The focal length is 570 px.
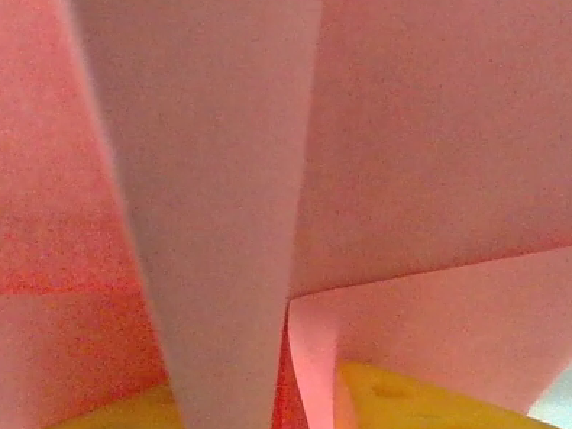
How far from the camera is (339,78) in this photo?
6.7cm

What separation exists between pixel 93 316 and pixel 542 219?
0.06m

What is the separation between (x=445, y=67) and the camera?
0.221 ft

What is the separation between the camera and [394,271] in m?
0.07

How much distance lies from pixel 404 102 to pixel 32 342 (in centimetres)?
5.3

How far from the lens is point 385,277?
7.1 centimetres

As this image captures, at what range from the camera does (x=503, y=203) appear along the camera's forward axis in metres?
0.07

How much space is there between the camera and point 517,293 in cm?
7.4

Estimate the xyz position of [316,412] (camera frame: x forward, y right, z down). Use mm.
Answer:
(84, 4, 28)

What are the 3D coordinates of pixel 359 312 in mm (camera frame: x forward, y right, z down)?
(74, 9, 13)

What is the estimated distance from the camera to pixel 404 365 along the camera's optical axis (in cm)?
8.2

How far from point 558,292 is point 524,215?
13 mm

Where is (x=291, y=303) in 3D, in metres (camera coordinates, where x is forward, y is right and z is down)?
(0.071, 0.001, 0.011)

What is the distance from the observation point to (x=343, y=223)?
0.230 ft

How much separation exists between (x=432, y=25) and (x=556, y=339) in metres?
0.05

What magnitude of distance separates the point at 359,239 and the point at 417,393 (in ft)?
0.08

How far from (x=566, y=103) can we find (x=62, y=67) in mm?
60

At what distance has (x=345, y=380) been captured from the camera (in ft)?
0.27
